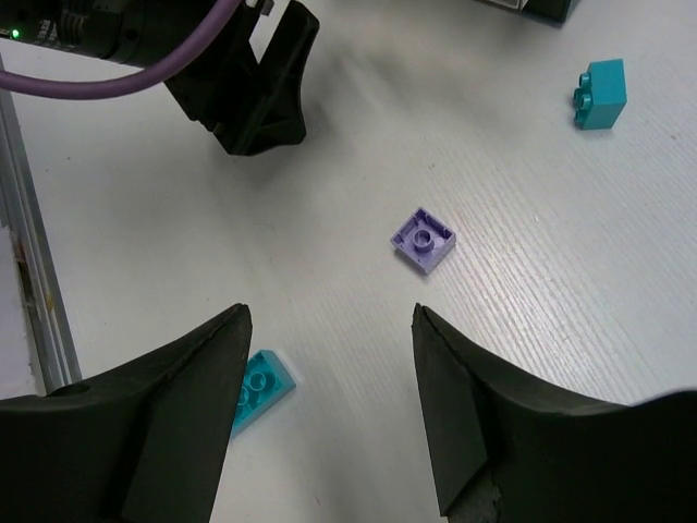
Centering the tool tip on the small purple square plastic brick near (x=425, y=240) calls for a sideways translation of 59 millimeters to the right.
